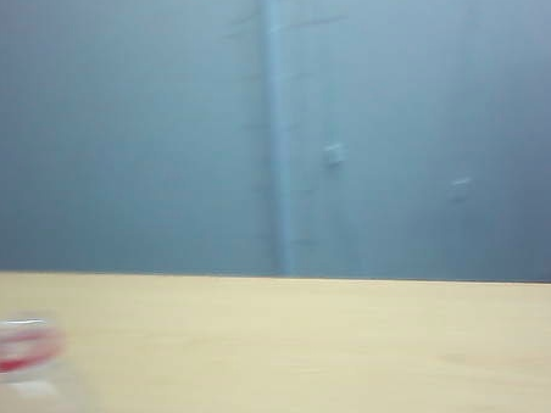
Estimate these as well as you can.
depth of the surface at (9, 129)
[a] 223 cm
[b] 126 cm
[a] 223 cm
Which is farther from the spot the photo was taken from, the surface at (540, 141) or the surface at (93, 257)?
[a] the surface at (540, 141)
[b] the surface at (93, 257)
[b] the surface at (93, 257)
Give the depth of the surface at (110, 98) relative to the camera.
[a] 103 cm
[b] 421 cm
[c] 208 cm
[c] 208 cm
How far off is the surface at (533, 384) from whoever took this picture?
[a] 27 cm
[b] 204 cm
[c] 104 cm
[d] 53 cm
[d] 53 cm
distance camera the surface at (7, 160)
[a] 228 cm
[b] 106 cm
[a] 228 cm
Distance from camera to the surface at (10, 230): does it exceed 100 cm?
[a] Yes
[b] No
[a] Yes
